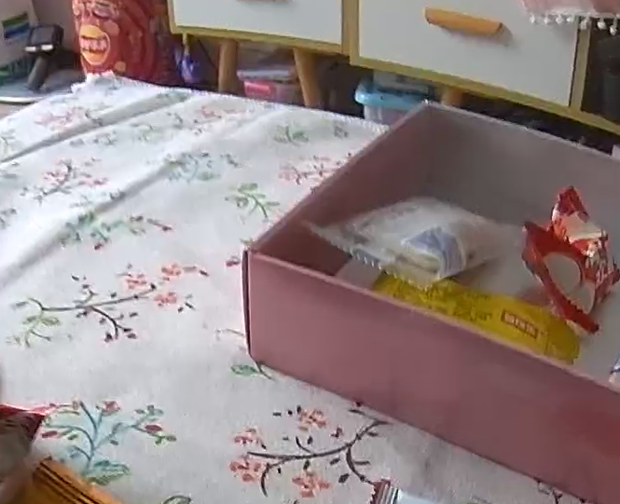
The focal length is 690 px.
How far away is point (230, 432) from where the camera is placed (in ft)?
0.717

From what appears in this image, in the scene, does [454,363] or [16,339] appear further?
[16,339]

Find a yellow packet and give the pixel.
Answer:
[478, 308]

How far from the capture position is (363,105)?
1.286 meters

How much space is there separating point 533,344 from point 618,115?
861mm

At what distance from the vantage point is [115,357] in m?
0.249

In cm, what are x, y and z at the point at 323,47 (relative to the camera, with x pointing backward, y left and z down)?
(-118.4, -3.4, -35.7)

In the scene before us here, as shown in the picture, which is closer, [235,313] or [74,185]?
[235,313]

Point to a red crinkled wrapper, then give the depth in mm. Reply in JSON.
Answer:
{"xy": [568, 258], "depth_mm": 267}

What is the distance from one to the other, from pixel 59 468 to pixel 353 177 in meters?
0.172

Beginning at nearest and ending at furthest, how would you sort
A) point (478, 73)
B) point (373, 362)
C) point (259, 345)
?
point (373, 362) → point (259, 345) → point (478, 73)

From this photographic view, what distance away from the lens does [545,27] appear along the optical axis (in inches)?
38.05

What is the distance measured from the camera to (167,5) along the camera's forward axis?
142.1 cm

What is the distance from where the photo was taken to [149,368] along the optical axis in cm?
24.5

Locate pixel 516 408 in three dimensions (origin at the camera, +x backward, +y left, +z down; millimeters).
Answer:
(-205, -65, 45)

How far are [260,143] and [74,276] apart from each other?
0.546 feet

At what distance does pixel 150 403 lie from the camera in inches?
8.99

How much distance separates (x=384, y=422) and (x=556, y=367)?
64 mm

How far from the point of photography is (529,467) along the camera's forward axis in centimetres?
21.1
